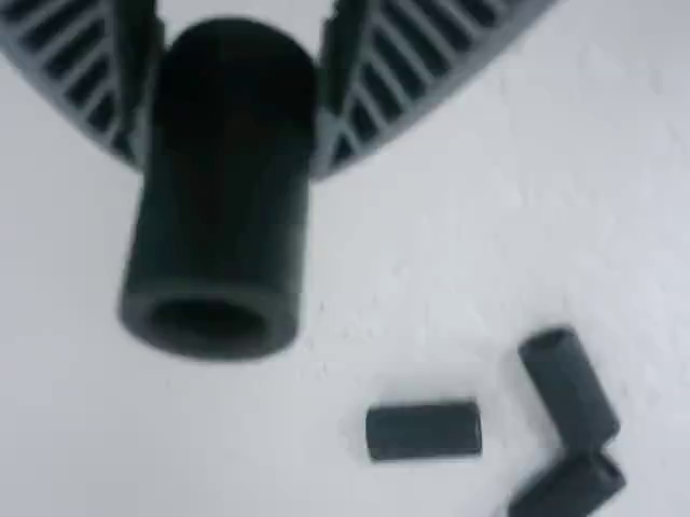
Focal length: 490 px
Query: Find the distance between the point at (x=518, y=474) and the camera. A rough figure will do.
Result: 26 cm
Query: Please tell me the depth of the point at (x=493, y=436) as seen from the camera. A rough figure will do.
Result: 26 cm
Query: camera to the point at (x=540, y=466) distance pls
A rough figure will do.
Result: 26 cm
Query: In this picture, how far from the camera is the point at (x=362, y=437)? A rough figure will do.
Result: 26 cm
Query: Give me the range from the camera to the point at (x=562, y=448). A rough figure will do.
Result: 26 cm
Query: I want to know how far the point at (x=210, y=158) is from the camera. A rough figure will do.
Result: 10 cm
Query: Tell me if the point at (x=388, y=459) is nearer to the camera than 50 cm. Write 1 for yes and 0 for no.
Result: 1
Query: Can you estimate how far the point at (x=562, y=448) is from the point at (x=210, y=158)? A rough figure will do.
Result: 25 cm
